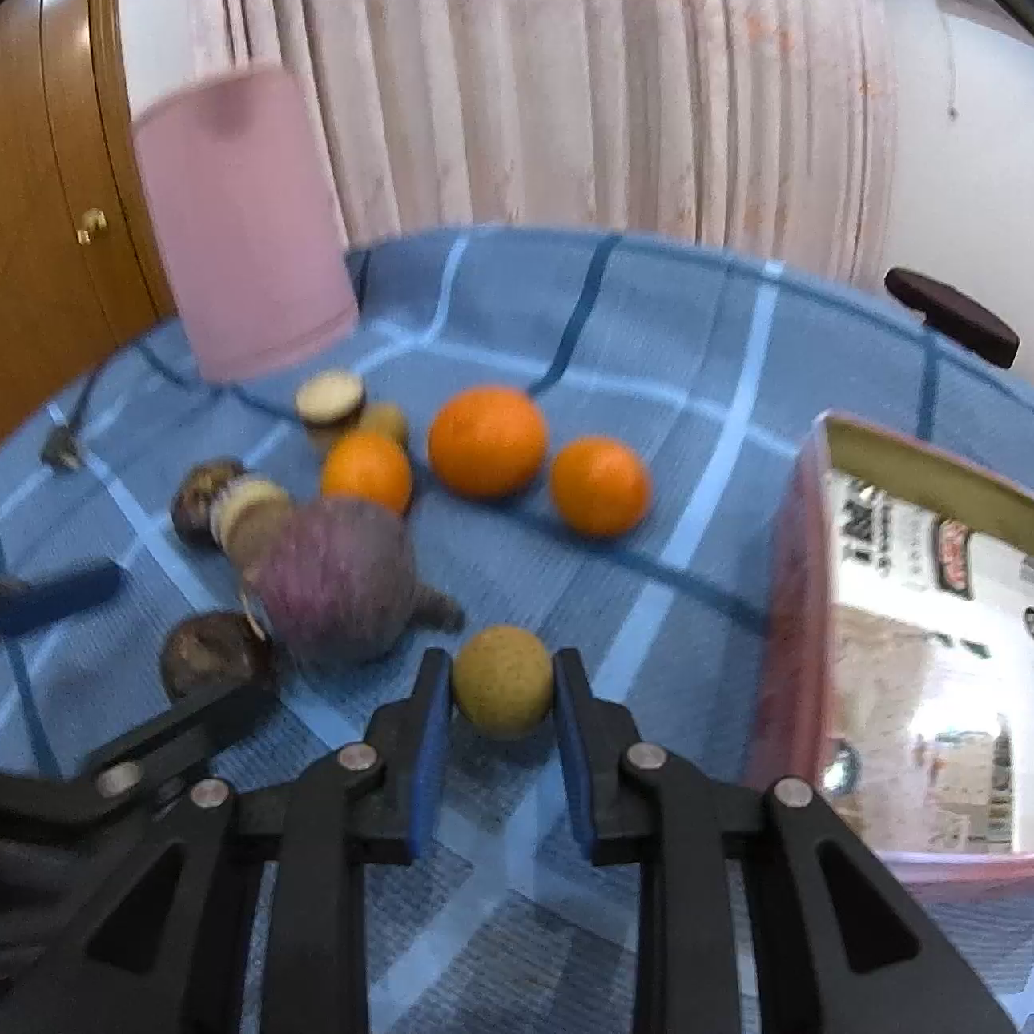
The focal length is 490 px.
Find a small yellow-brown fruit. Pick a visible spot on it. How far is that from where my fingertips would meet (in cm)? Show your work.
Where the fingertips would meet: pixel (500, 676), depth ≈ 12.9 cm
Small yellow-brown fruit: pixel (501, 678), depth ≈ 10.6 cm
Forward = object depth - fingertip depth = 10.6 - 12.9 = -2.3 cm
Right of the fingertips ≈ 0.0 cm
Down from the fingertips ≈ -0.6 cm
Straight-line distance = sqrt(forward^2 + right^2 + down^2) = sqrt((-2.3)^2 + 0.0^2 + (-0.6)^2) = 2.4 cm
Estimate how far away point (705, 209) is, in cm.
104.2
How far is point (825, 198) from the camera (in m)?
1.188
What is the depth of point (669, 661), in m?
0.137
